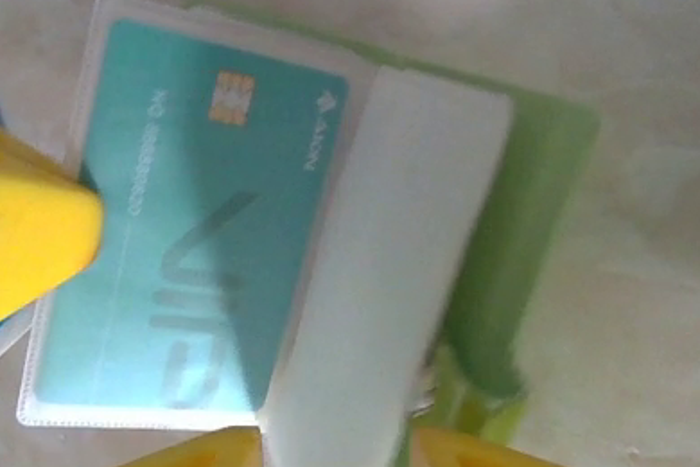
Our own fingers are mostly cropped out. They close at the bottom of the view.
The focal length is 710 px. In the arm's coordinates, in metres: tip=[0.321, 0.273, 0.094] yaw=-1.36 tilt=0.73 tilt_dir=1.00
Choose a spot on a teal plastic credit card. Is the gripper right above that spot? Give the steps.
Teal plastic credit card: pixel (191, 245)
Spot straight below the gripper: (527, 361)
Gap right in the image ≈ -0.060 m
Gap up in the image ≈ 0.027 m
Image right, in the arm's axes = (cos(yaw), sin(yaw)) = (cos(-1.36), sin(-1.36)) = (0.209, -0.978)
Image up, in the arm's axes = (-sin(yaw), cos(yaw)) = (0.978, 0.209)
Move = gap right · image right + gap up · image up = -0.060 · (0.209, -0.978) + 0.027 · (0.978, 0.209) = (0.014, 0.064) m
Goal = tip + move = (0.321, 0.273) + (0.014, 0.064) = (0.335, 0.337) m
Distance to move = √(0.014² + 0.064²) = 0.066 m
Lined up (within 0.02 m)? 0.066 ≥ 0.02, so no
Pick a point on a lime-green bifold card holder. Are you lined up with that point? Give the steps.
Lime-green bifold card holder: pixel (533, 187)
Spot straight below the gripper: (527, 361)
Gap right in the image ≈ 0.003 m
Gap up in the image ≈ 0.039 m
Image right, in the arm's axes = (cos(yaw), sin(yaw)) = (cos(-1.36), sin(-1.36)) = (0.209, -0.978)
Image up, in the arm's axes = (-sin(yaw), cos(yaw)) = (0.978, 0.209)
Move = gap right · image right + gap up · image up = 0.003 · (0.209, -0.978) + 0.039 · (0.978, 0.209) = (0.039, 0.005) m
Goal = tip + move = (0.321, 0.273) + (0.039, 0.005) = (0.360, 0.278) m
Distance to move = √(0.039² + 0.005²) = 0.039 m
Lined up (within 0.02 m)? 0.039 ≥ 0.02, so no
